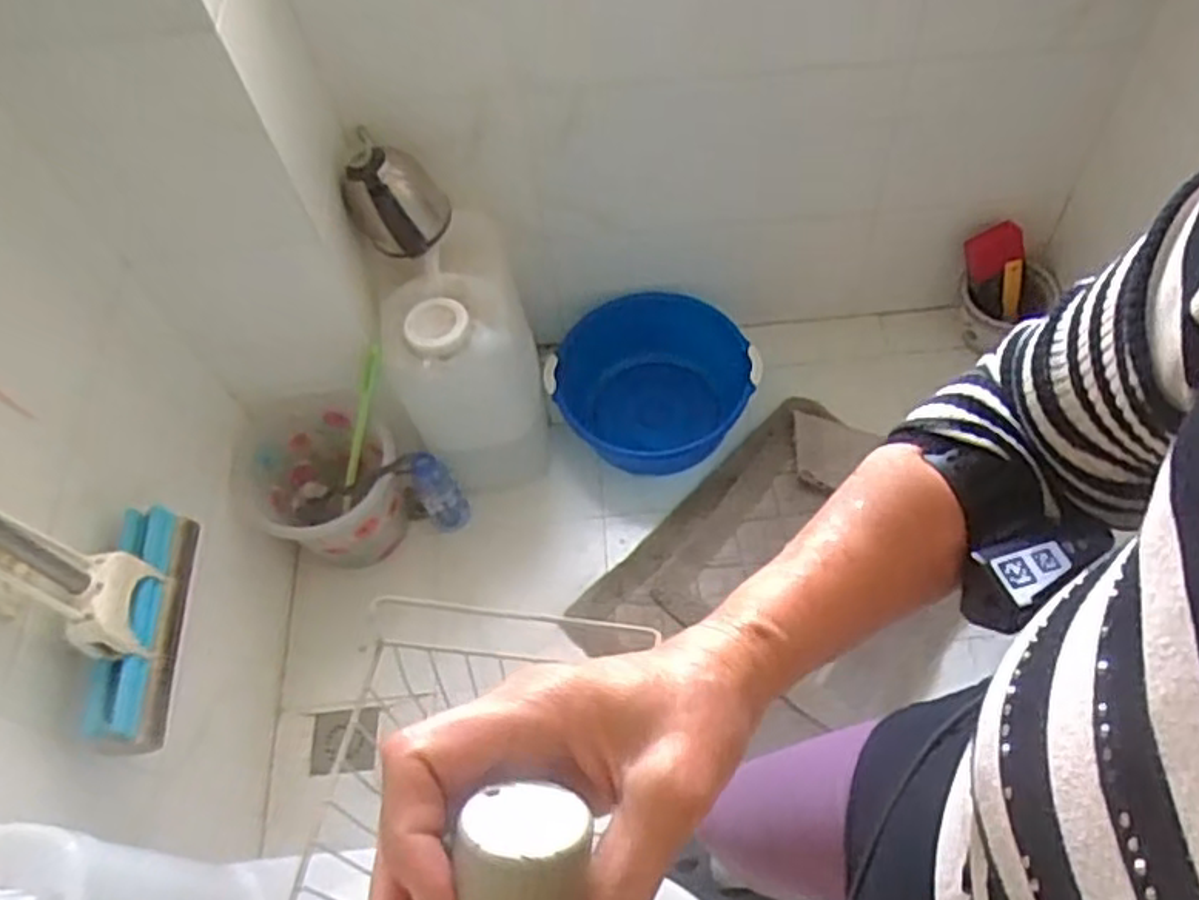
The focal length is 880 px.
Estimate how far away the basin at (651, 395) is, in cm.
161.0
